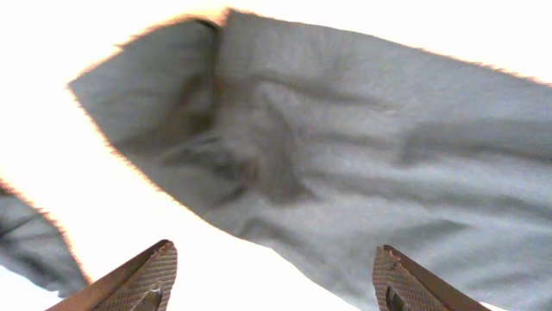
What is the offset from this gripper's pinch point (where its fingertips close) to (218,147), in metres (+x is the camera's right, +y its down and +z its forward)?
(-0.048, -0.041, 0.138)

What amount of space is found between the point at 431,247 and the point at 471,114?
13.9 centimetres

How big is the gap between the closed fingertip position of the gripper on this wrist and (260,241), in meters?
0.188

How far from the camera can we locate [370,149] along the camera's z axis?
0.238m

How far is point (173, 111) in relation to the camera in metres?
0.220

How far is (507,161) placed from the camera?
246 mm

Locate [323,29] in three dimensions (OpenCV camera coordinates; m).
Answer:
(0.033, -0.090, 0.199)

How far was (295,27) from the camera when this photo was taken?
7.78 inches

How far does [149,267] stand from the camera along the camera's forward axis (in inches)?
3.07

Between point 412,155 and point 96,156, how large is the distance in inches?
10.61

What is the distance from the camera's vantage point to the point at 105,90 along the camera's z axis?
21.2 centimetres

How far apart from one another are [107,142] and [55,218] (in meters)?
0.100

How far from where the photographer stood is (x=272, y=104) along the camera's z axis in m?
0.220

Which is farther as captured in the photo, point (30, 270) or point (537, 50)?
point (30, 270)

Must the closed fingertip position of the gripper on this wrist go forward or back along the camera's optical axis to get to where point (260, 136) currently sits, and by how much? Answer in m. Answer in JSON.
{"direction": "forward", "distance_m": 0.136}

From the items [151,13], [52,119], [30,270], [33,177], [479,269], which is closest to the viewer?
[151,13]

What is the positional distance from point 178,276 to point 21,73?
22.3 cm

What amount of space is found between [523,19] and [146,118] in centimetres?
28.9

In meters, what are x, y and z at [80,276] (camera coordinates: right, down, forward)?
(-0.202, 0.123, 0.285)

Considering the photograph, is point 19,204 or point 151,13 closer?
point 151,13

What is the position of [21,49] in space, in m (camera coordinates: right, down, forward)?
(-0.183, -0.076, 0.198)

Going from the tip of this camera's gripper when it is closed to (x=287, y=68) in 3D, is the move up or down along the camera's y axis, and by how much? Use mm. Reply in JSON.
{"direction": "up", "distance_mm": 99}

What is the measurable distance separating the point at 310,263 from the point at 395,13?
0.777 ft

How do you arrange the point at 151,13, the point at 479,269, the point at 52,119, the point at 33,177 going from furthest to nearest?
the point at 479,269, the point at 33,177, the point at 52,119, the point at 151,13

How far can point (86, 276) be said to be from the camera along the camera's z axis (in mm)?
288

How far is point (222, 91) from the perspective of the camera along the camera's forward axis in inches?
8.45

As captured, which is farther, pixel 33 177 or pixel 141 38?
pixel 33 177
